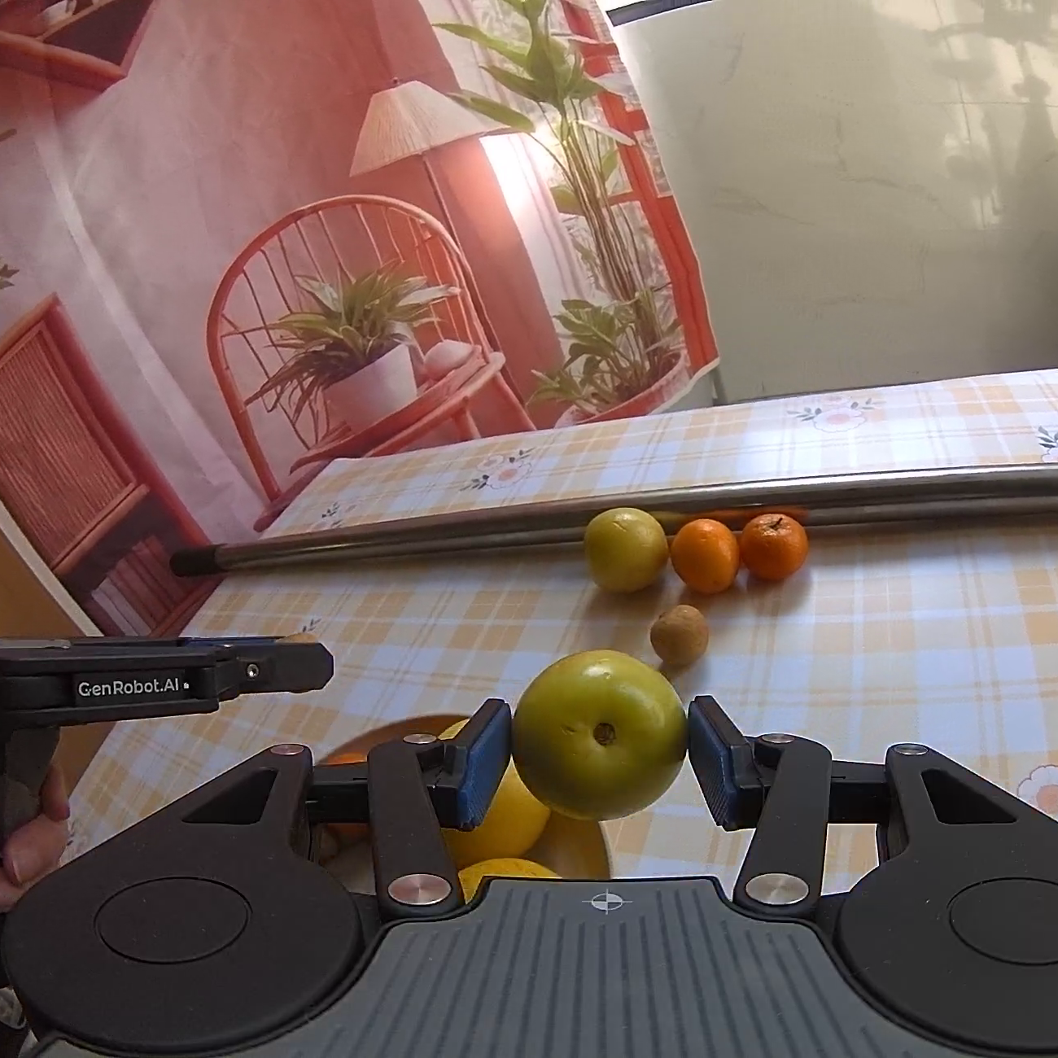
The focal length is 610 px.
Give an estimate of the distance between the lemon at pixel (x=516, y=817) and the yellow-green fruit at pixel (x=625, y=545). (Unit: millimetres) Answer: Approximately 157 mm
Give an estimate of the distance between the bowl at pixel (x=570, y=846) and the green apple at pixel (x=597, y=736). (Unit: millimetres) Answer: Approximately 119 mm
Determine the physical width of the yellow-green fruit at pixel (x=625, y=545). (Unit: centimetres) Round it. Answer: Approximately 4 cm
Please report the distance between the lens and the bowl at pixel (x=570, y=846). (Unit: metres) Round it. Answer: Approximately 0.22 m
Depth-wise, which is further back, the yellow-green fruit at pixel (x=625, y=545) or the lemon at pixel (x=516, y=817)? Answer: The yellow-green fruit
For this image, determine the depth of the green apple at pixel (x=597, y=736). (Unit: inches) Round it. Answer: Approximately 5 in
